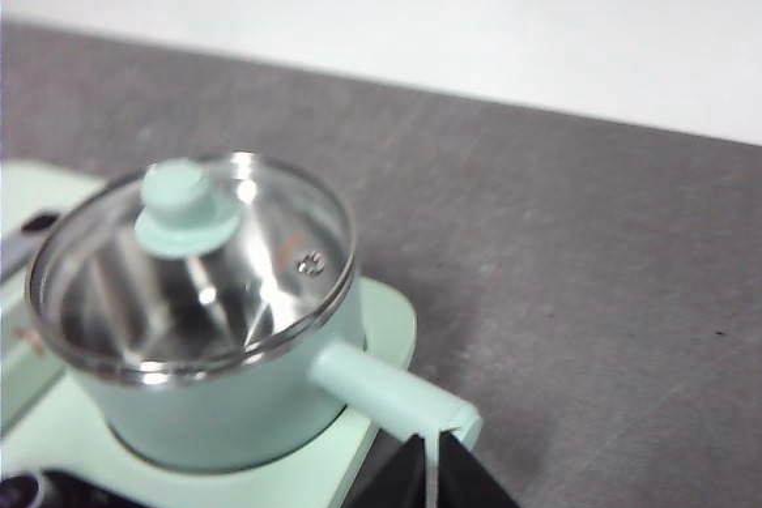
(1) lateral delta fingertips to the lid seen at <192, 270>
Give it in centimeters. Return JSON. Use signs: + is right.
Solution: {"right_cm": -11.1}
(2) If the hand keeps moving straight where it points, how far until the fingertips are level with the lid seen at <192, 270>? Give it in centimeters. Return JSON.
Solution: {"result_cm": 16.1}
